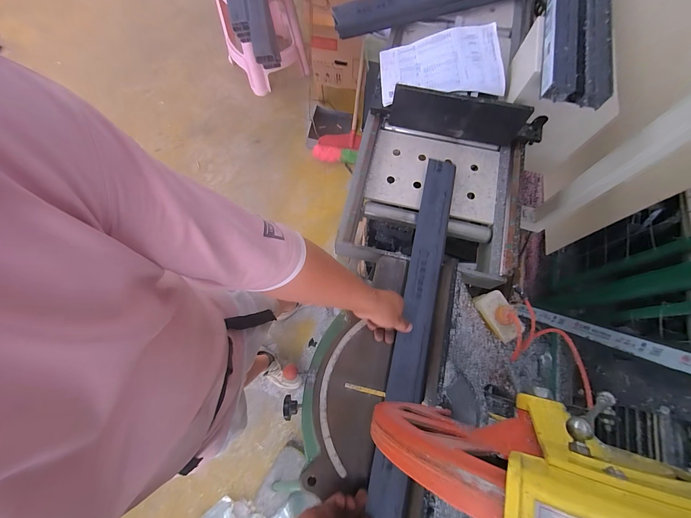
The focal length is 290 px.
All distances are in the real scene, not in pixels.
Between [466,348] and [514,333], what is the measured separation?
4.21 inches

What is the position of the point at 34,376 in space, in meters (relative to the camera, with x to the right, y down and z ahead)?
(-0.181, 0.068, 0.171)

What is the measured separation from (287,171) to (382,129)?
996 mm

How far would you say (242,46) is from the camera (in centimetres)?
162.8

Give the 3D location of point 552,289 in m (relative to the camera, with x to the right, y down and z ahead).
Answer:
(0.877, 0.128, 1.247)

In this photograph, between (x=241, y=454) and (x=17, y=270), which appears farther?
(x=241, y=454)

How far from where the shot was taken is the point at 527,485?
15.6 cm

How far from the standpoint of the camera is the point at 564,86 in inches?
21.14

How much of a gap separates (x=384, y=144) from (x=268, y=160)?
1129 mm

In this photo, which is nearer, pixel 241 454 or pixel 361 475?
pixel 361 475

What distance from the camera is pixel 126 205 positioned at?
0.212 metres

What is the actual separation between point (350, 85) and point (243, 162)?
74.2cm

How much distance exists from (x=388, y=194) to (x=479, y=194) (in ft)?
0.717

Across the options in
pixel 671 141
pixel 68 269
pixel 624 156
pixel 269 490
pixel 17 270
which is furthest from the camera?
pixel 269 490

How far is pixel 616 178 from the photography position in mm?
655

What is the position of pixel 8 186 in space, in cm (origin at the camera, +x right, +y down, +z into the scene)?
(-17.1, -3.7, 14.9)

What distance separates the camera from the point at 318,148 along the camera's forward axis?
1598 millimetres

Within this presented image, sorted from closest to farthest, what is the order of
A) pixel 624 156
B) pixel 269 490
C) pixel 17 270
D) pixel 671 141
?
1. pixel 17 270
2. pixel 671 141
3. pixel 624 156
4. pixel 269 490

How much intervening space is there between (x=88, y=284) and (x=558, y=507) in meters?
0.302

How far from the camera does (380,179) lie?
72.8cm

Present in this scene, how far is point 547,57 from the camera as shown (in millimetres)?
579

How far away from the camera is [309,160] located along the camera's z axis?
5.375ft

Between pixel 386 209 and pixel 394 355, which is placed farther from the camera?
pixel 386 209
